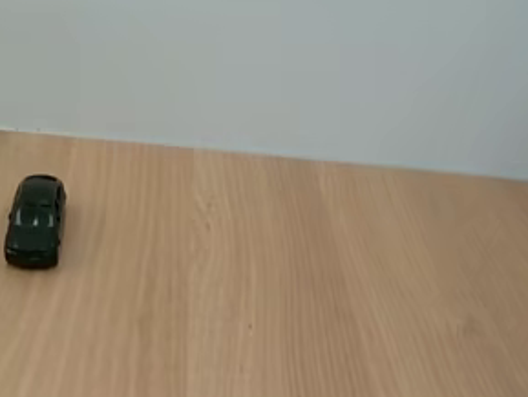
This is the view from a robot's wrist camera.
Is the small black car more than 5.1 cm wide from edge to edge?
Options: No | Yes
No
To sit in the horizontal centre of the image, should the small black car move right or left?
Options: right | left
right
